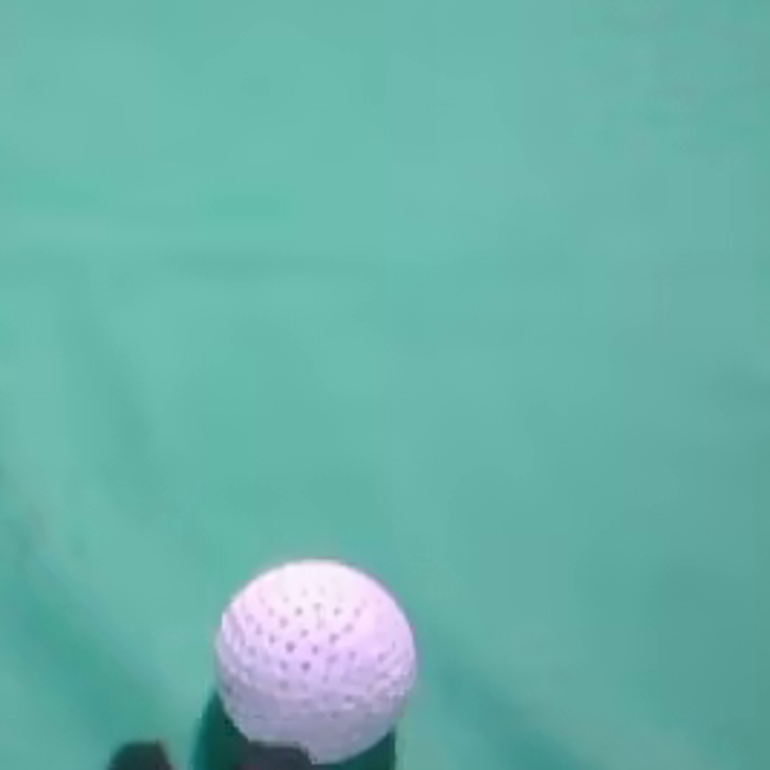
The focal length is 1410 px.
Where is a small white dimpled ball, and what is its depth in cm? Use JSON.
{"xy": [315, 658], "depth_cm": 26.9}
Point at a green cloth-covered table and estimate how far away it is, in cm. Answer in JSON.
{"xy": [664, 232], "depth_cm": 36.3}
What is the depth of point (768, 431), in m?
0.330
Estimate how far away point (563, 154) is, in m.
0.380
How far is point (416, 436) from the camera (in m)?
0.336
